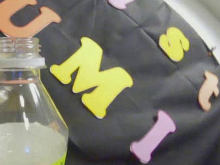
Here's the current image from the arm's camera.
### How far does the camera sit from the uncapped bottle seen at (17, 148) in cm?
7.0cm

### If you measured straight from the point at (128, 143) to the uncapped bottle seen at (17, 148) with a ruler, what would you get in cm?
79.9cm

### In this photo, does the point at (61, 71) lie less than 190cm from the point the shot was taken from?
yes

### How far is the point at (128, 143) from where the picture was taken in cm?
80.3cm

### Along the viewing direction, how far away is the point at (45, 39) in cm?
75.9cm

